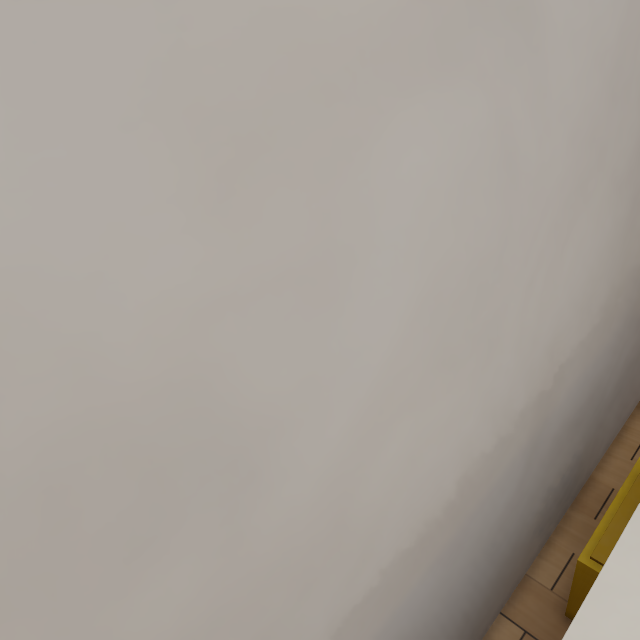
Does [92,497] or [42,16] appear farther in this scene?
[92,497]

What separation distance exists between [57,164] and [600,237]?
98.9 cm

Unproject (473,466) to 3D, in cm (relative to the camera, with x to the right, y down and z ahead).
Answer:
(26.8, 25.5, 92.6)

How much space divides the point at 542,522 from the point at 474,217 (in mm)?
1142

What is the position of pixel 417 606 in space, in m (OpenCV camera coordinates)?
(0.176, 0.516, 0.957)

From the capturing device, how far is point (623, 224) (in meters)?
1.089

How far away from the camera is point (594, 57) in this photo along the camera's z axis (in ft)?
2.415

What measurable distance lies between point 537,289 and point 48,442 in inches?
29.79

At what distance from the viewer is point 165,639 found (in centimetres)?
49.2

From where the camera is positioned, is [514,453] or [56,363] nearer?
[56,363]

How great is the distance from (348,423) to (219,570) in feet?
0.649

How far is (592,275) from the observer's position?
1053 mm

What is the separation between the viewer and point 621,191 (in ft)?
3.315

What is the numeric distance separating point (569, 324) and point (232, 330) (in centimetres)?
84.1

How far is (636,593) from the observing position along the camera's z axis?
753mm

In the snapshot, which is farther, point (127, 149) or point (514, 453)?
point (514, 453)

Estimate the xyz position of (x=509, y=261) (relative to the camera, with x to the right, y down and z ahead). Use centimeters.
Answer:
(27.0, -8.3, 75.6)

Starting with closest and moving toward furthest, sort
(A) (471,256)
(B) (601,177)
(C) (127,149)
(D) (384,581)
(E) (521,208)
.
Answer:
(C) (127,149) → (A) (471,256) → (E) (521,208) → (D) (384,581) → (B) (601,177)

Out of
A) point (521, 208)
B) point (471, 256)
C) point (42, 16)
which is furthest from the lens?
point (521, 208)

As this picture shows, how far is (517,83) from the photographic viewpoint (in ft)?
2.014

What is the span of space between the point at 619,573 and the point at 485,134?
0.657 m

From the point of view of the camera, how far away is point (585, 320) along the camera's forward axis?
1.120 meters

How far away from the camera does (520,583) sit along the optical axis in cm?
150.2
